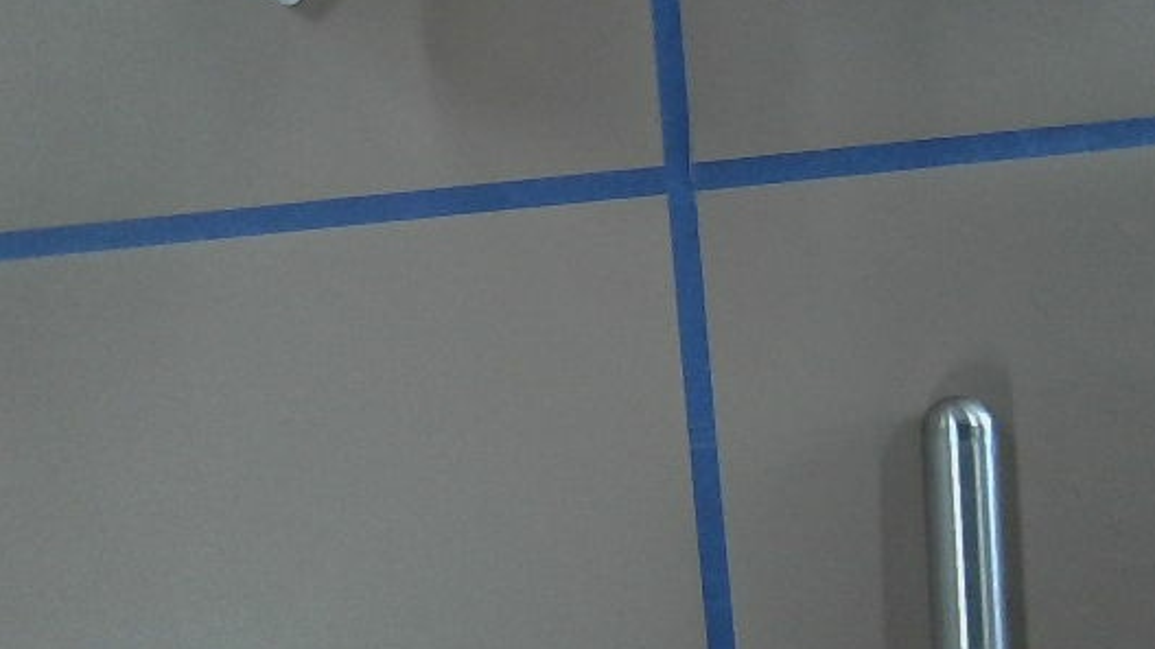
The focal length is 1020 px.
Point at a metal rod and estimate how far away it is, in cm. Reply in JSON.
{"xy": [970, 639], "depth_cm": 34.6}
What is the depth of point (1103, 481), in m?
0.354
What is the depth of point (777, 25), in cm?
34.7
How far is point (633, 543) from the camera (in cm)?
35.7
